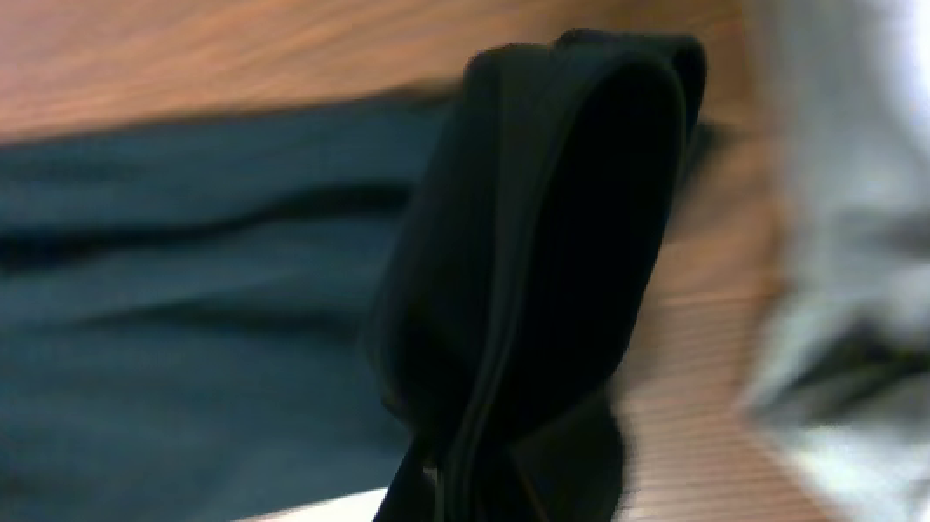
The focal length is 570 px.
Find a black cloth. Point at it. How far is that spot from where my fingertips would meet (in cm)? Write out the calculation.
Where the fingertips would meet: at (456, 476), depth ≈ 9.5 cm
Black cloth: at (147, 261), depth ≈ 23.7 cm
Ahead = object depth - fingertip depth = 23.7 - 9.5 = 14.2 cm
Right of the fingertips ≈ -13.1 cm
Down from the fingertips ≈ -3.8 cm
Straight-line distance = √(ahead² + right² + down²) = √(14.2² + (-13.1)² + (-3.8)²) = 19.7 cm
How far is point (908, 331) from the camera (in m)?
0.169
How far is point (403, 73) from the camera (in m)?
0.207
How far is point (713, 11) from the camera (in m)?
0.186
